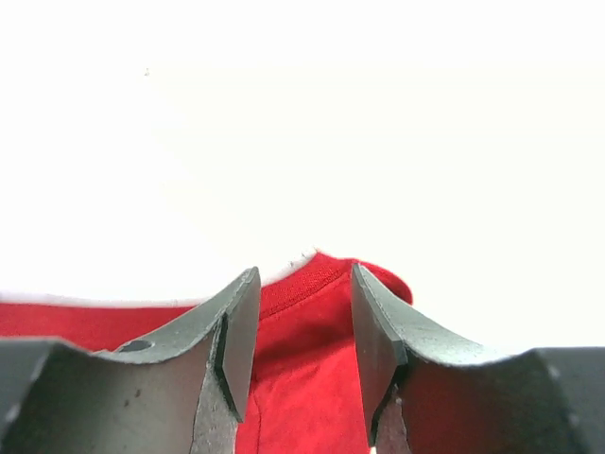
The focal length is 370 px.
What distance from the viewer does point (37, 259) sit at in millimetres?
146

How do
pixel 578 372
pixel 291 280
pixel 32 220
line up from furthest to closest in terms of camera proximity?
pixel 291 280 > pixel 32 220 > pixel 578 372

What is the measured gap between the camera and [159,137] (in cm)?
15.4

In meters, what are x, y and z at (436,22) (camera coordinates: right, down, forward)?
(0.070, -0.113, 0.201)

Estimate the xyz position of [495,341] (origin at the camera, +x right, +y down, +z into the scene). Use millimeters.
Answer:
(153, 92, 299)

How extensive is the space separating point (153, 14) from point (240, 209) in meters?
0.09

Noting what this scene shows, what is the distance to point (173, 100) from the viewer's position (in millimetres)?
154

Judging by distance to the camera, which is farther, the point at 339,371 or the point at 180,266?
the point at 339,371

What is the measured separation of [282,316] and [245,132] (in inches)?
3.76

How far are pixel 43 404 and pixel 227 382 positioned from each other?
0.201 feet

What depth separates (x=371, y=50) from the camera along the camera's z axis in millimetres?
188

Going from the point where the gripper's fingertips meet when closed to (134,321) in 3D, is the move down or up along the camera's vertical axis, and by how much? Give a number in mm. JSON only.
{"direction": "down", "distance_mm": 23}

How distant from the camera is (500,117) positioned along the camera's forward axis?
0.24 metres

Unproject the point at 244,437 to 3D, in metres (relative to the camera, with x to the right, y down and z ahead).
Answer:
(-0.036, 0.117, 0.206)

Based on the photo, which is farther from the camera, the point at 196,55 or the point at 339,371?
the point at 339,371

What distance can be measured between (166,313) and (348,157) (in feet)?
0.39

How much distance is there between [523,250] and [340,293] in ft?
0.55

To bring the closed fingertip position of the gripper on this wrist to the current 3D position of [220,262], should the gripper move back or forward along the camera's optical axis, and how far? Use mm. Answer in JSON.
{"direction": "forward", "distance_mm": 30}

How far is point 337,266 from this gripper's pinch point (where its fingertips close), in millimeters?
60

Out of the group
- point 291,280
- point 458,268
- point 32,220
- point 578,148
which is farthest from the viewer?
point 578,148

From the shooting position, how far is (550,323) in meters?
0.33

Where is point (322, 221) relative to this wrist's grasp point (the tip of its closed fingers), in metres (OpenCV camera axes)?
(0.010, -0.022, 0.050)

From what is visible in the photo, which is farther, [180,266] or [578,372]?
[180,266]

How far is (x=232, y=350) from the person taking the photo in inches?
3.78

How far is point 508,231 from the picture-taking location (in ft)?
0.89

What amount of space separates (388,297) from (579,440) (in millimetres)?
79

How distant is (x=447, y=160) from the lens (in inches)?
8.98
